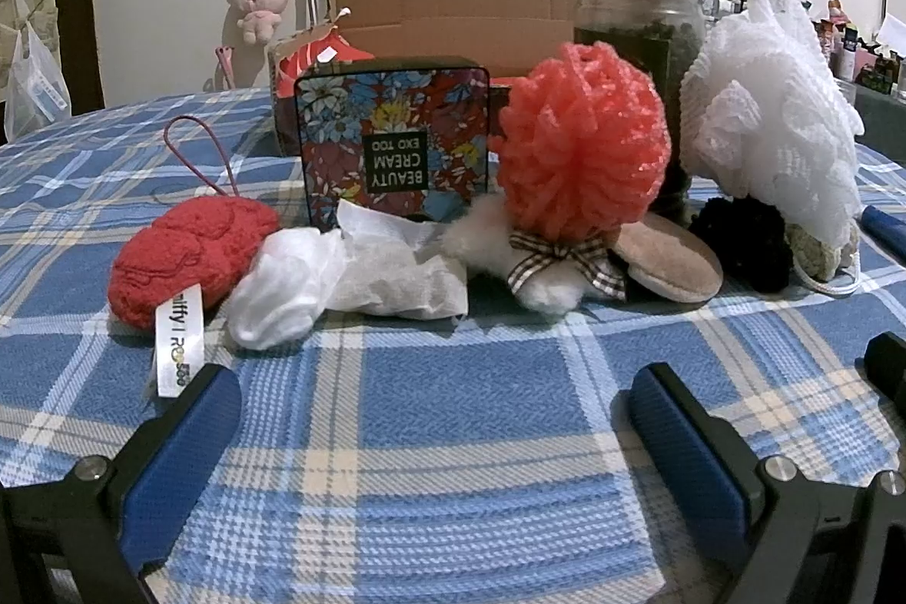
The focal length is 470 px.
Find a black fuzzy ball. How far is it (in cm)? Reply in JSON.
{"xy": [745, 240], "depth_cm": 14.5}
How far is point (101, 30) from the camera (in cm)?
119.6
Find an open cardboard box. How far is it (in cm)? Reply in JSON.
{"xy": [457, 9], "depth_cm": 45.9}
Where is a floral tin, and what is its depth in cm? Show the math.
Position in the image: (396, 147)
Edge pixels: (301, 148), (486, 134)
Size in pixels = √((486 − 301)² + (148 − 134)²) = 186 px
True size ≈ 6.5 cm
Distance = focal length × true size ÷ size in pixels = 470 × 6.5 ÷ 186 = 16.4 cm
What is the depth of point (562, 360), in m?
0.117
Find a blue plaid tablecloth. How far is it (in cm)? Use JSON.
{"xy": [472, 470], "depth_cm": 8.8}
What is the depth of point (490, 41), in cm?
47.6
